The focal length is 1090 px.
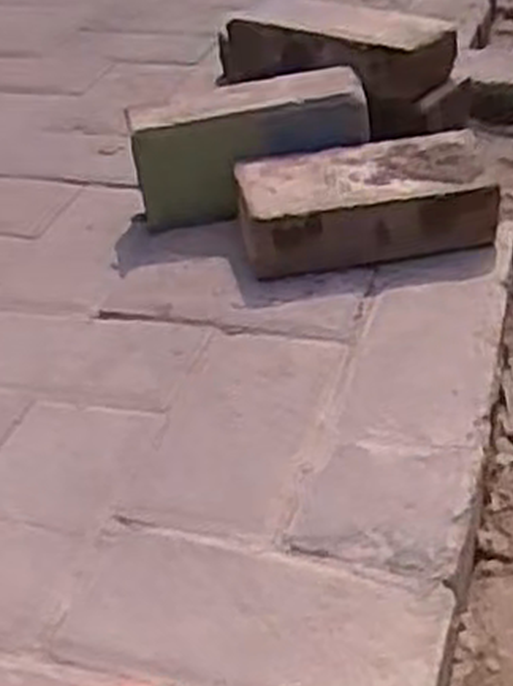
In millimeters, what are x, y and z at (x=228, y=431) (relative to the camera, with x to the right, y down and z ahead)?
(-18, 59, 738)

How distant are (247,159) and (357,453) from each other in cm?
31.4

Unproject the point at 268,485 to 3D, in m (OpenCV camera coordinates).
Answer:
(0.008, 0.089, 0.692)

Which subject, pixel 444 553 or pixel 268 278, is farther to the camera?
pixel 268 278

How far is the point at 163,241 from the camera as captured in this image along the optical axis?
956mm

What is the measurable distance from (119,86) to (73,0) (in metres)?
0.358

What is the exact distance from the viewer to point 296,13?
1068mm

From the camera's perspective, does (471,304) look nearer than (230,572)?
No

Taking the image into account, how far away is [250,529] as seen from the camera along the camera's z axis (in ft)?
2.174

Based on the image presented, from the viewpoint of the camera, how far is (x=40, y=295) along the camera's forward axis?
0.906m

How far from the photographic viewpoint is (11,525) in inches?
27.10

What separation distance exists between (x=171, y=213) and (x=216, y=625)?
450mm

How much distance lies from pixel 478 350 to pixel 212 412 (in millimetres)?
196

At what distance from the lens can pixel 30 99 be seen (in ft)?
4.075

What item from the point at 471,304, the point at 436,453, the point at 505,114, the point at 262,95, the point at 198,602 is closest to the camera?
the point at 198,602

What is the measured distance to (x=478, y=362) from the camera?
77.0cm

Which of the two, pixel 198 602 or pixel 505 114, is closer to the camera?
pixel 198 602

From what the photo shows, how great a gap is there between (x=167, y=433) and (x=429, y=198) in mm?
293

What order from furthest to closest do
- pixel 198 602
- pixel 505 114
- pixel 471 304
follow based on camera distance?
pixel 505 114, pixel 471 304, pixel 198 602

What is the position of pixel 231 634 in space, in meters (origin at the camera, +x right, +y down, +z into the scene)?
(-0.013, 0.159, 0.610)

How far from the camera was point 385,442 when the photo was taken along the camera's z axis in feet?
2.348

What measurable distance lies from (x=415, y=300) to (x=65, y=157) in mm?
446

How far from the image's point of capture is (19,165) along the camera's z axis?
1.105m
